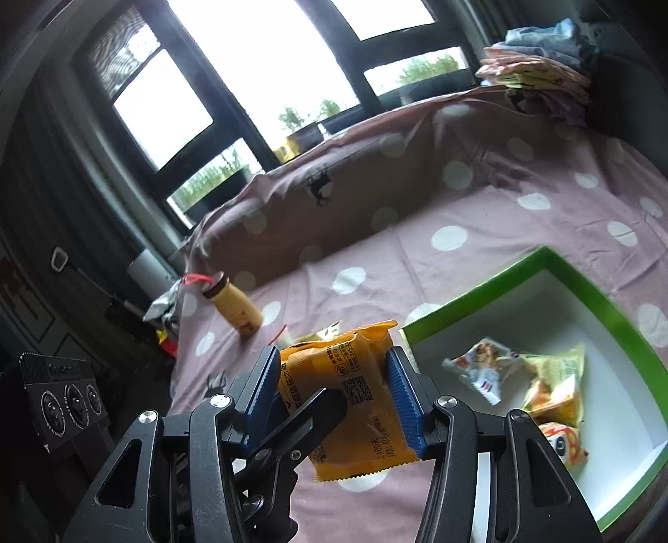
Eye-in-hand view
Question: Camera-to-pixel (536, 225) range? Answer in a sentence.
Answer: It's roughly 31.8 centimetres from the lens.

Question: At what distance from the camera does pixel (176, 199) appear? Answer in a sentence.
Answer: I'd estimate 123.6 centimetres.

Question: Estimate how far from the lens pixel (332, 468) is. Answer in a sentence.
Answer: It's roughly 11.3 centimetres from the lens.

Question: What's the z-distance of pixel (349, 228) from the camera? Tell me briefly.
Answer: Approximately 59.9 centimetres.

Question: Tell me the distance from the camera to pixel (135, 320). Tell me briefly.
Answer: Around 108.2 centimetres.

